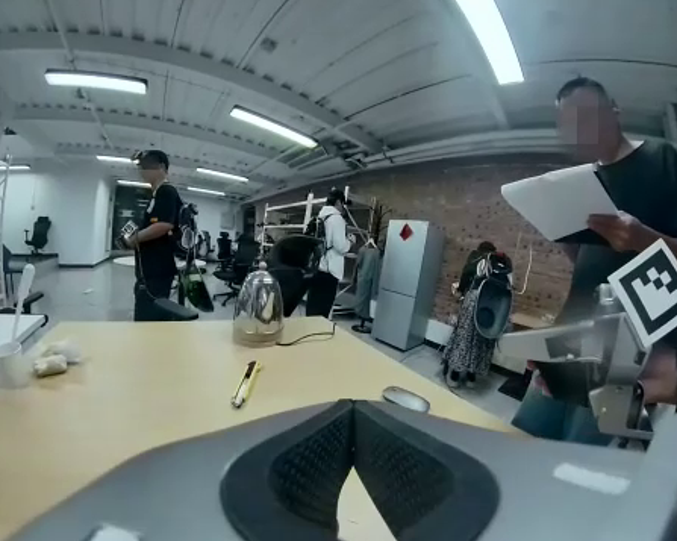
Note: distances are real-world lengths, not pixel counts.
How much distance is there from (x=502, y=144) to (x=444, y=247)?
1.388m

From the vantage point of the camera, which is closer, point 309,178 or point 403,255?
point 403,255

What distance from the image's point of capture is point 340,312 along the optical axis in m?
3.550

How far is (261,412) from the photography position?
1.170 ft

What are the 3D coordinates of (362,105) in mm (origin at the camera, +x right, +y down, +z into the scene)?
(278, -2045, 2518)

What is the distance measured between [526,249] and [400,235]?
1.412m

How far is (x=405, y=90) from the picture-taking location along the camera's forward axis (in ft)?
6.864

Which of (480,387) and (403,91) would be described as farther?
(403,91)

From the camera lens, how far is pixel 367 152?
11.266ft

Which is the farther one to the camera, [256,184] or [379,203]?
[256,184]

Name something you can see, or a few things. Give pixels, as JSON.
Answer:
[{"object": "mouse", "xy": [405, 400]}]

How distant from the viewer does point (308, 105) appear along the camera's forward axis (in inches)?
98.60

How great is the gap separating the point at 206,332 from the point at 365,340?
7.569ft

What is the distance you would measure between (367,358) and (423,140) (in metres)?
3.463

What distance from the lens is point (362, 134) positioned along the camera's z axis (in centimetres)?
312.0

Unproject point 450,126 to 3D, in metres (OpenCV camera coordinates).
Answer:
(1.417, -1.894, 2.546)

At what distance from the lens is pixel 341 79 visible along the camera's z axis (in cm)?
209.1

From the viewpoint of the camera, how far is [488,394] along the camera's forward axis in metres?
1.664
